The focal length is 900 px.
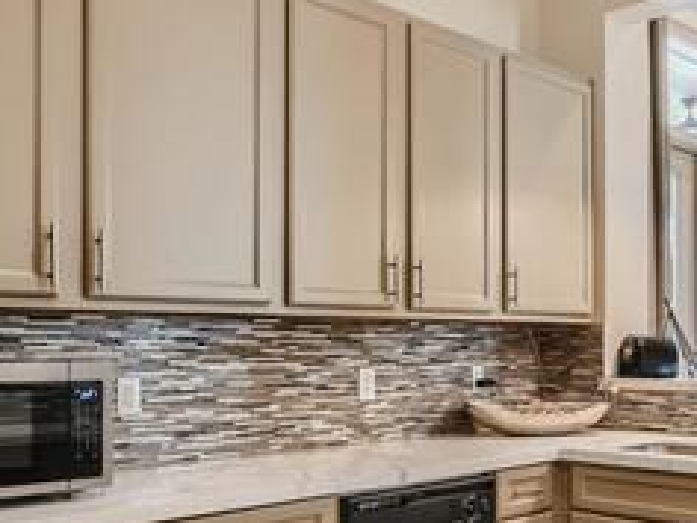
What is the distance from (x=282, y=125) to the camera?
276cm

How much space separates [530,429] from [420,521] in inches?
34.3

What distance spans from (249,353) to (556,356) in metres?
1.43

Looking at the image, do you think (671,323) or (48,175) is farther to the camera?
(671,323)

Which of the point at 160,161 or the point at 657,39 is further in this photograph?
the point at 657,39

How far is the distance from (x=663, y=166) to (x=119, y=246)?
2.47 meters

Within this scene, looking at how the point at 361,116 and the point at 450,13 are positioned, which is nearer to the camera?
the point at 361,116

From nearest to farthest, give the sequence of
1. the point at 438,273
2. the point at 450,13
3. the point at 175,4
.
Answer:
1. the point at 175,4
2. the point at 438,273
3. the point at 450,13

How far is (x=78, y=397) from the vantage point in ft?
7.24

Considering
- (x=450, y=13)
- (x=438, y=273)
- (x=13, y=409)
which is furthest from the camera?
(x=450, y=13)

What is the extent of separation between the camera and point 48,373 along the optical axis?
7.15 ft

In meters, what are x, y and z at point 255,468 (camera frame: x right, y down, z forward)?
(-0.26, 0.61, 2.70)

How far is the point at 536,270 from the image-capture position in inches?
134

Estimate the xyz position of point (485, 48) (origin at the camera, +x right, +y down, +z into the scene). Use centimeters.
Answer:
(51, -76, 331)

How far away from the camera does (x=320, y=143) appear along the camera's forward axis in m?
2.83

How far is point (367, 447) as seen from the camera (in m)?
3.18

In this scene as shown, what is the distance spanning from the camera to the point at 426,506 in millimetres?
2573

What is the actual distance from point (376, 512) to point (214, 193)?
0.97 metres

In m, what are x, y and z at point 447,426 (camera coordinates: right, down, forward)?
(0.40, 0.65, 3.51)

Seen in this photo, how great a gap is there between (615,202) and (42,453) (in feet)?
7.93

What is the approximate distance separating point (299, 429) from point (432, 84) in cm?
125

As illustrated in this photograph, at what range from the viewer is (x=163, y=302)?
97.7 inches

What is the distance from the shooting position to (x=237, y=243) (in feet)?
8.64
